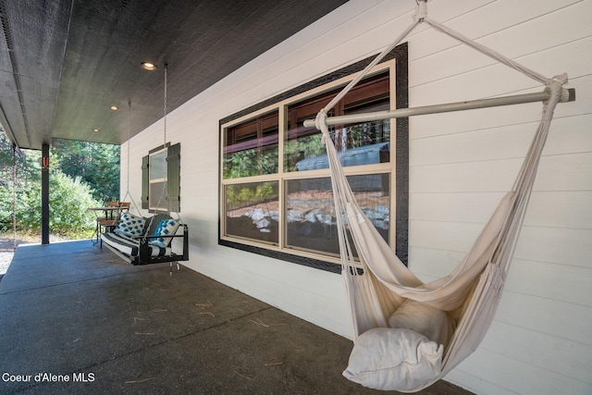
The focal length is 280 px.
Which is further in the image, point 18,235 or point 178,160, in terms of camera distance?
point 18,235

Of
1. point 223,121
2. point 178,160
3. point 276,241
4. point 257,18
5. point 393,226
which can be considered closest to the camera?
point 393,226

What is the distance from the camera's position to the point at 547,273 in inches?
55.6

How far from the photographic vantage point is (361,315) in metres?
1.32

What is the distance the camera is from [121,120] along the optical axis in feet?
18.0

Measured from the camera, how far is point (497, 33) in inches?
62.0

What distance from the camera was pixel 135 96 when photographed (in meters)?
4.16

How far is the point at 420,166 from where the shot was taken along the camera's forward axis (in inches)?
72.5

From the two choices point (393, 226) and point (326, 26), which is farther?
point (326, 26)

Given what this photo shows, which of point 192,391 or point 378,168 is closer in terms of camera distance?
point 192,391

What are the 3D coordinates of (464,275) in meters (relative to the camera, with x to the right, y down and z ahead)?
(0.71, 0.32, 1.19)

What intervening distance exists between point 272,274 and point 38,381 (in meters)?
1.82

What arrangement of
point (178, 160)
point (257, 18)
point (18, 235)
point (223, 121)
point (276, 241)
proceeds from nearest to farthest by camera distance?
1. point (257, 18)
2. point (276, 241)
3. point (223, 121)
4. point (178, 160)
5. point (18, 235)

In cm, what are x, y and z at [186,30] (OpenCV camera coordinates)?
(-97, -149, 253)

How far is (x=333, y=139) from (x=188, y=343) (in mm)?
1972

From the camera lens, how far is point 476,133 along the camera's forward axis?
1.63 metres

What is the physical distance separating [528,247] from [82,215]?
1198cm

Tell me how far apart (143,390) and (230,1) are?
2684 millimetres

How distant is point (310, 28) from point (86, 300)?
3.55m

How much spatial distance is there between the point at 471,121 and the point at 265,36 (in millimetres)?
2011

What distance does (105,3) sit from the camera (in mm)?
2174

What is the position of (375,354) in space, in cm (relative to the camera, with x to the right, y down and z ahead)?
(30, 59, 107)

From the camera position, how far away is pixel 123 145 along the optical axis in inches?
306
